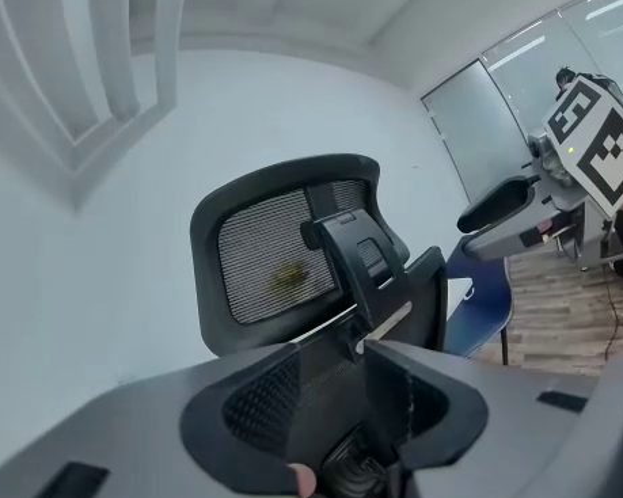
Camera distance of the surface at 508,249?
14.1 centimeters

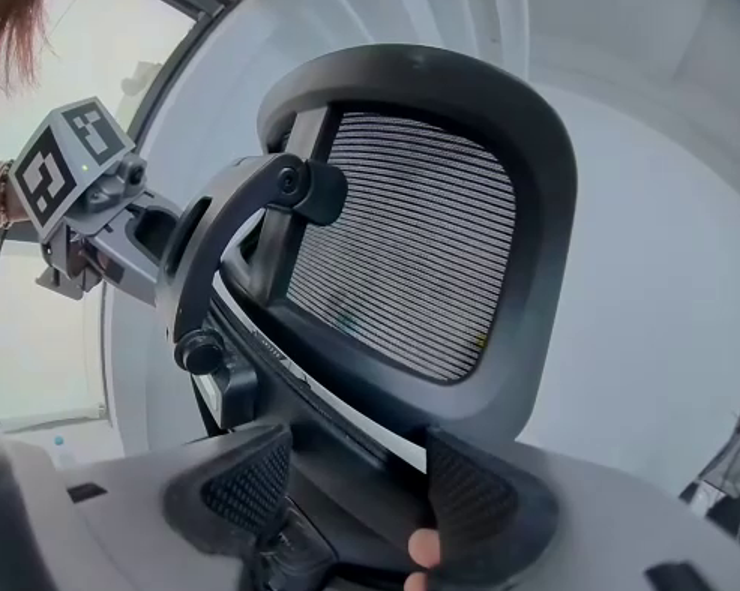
Camera distance of the surface at 472,165?
10.7 centimeters

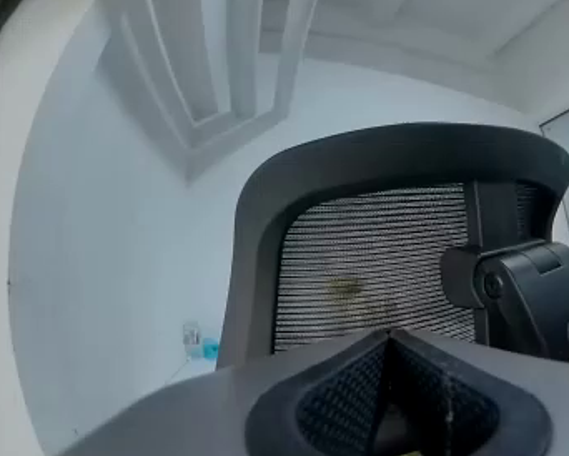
Camera distance of the surface at 247,92?
116.2 centimeters

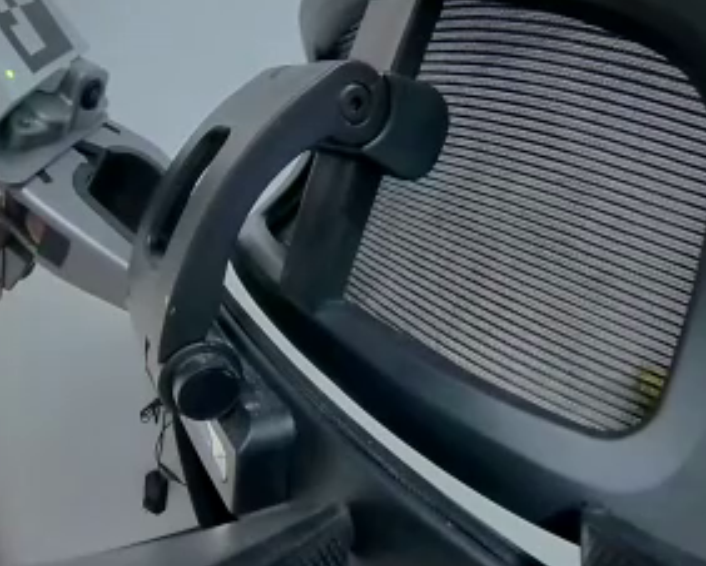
Camera distance of the surface at 131,341?
67.6 centimeters

